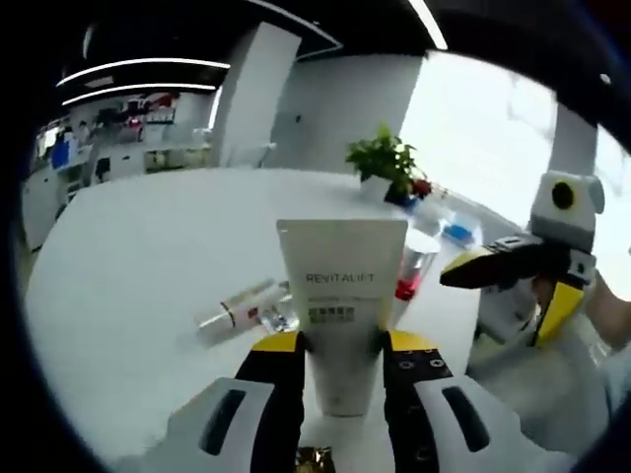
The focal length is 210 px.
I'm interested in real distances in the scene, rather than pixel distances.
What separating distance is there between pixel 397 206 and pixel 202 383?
1.080 metres

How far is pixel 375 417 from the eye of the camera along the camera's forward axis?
0.514ft

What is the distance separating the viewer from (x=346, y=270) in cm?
8.3

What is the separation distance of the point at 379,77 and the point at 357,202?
218.6 cm

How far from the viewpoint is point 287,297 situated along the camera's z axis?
0.286m

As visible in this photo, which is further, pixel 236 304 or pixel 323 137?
pixel 323 137

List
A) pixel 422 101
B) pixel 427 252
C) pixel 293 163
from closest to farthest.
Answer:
pixel 427 252, pixel 422 101, pixel 293 163

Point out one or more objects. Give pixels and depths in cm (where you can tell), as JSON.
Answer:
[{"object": "white table", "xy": [148, 246]}, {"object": "potted plant", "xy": [386, 158], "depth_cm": 88.0}, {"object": "small white tube", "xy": [237, 307], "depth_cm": 21.3}, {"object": "clear cap", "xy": [414, 264]}, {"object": "white tube marked REVITALIFT", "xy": [342, 286], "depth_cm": 8.5}]

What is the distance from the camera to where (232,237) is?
0.386m

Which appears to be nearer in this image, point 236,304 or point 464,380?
point 464,380

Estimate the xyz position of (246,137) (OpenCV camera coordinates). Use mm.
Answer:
(-1127, -1323, 2213)

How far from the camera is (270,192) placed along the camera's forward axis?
2.311 ft

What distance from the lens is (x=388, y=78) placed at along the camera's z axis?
1.886 m

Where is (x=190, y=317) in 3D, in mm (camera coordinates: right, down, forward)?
(-181, 93, 201)

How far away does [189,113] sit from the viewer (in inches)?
119.63

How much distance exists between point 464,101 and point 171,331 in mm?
2603

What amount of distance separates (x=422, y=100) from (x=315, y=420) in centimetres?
258.0

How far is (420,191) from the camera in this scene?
120.7 centimetres
